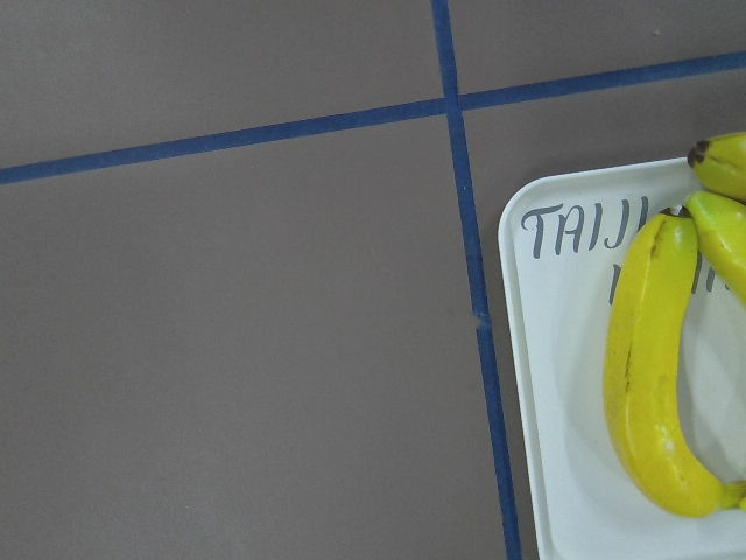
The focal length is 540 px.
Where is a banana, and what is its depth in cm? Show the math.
Pixel: (654, 288)
Endpoints: (634, 239), (688, 516)
Apparent span = √((688 − 634)² + (516 − 239)²) = 282 px
Real span ≈ 17.1 cm
Depth = focal length × real span ÷ apparent span = 540 × 17.1 ÷ 282 = 32.7 cm
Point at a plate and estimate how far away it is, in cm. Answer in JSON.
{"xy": [568, 226], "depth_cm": 33.9}
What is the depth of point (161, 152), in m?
0.347
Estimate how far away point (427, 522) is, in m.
0.355
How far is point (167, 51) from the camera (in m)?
0.343
